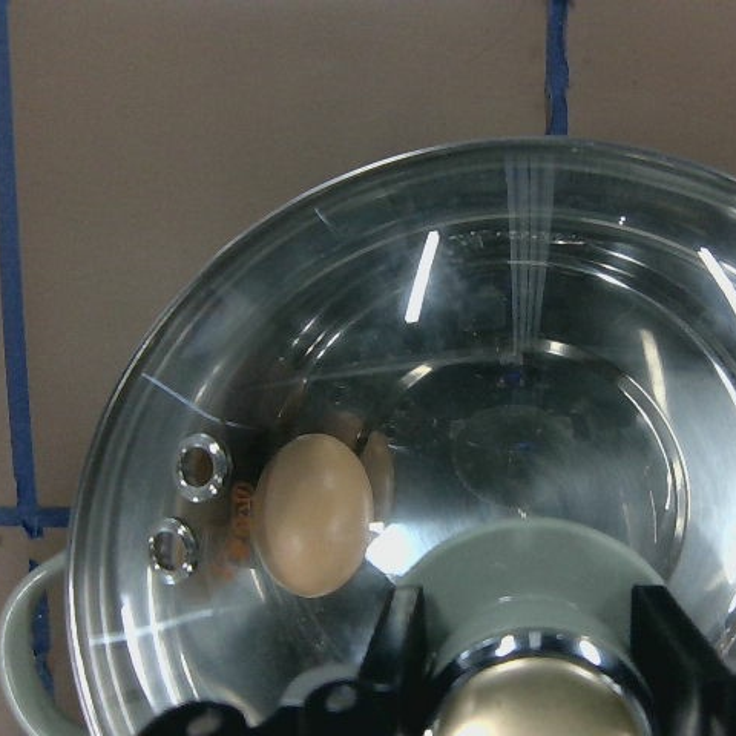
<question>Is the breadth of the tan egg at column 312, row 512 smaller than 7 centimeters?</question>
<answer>yes</answer>
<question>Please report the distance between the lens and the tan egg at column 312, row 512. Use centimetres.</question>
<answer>25 centimeters</answer>
